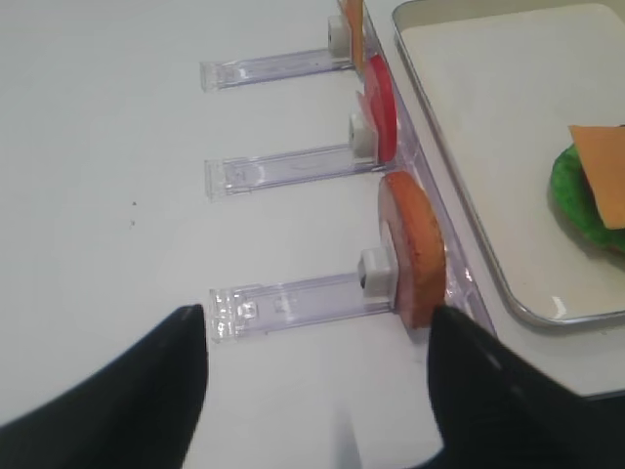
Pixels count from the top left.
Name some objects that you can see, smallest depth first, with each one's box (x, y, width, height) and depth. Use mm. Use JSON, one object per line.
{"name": "toy burger bun", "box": [378, 171, 68, 157], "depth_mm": 258}
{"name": "toy burger bun", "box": [551, 126, 74, 126], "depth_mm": 326}
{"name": "orange toy cheese slice", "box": [569, 126, 56, 104], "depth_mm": 338}
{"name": "white metal tray", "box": [394, 0, 231, 325], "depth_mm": 456}

